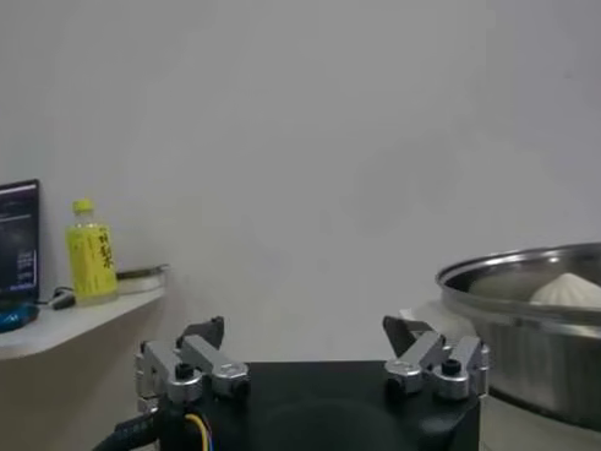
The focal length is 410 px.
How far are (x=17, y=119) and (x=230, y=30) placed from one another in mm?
481

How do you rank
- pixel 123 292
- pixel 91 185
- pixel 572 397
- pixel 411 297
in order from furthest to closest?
pixel 91 185 > pixel 411 297 > pixel 123 292 > pixel 572 397

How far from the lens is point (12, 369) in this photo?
81.5 cm

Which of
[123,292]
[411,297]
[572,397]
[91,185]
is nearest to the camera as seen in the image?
[572,397]

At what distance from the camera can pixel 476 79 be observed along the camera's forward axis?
0.704 meters

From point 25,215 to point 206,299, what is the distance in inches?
16.21

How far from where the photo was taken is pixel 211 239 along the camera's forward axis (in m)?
0.769

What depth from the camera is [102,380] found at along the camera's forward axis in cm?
79.6

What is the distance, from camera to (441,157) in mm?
717

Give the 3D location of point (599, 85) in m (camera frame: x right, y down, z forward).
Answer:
(0.487, -0.228, 0.683)

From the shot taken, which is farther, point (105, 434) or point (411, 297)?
point (105, 434)

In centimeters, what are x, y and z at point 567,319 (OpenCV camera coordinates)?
(15.8, 5.5, 24.4)

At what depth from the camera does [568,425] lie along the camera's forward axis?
0.243 meters

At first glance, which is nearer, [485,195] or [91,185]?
[485,195]

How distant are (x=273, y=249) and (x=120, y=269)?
0.315 m

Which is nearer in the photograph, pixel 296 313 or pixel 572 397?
pixel 572 397

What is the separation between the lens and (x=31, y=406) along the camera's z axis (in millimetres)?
813

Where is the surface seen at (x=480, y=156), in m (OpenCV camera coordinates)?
(0.308, -0.118, 0.709)

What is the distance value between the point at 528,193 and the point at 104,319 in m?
0.708

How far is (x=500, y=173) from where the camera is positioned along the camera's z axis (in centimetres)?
70.7

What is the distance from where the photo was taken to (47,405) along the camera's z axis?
81.0cm

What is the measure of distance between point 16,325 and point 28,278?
0.934ft

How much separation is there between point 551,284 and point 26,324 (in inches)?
25.95
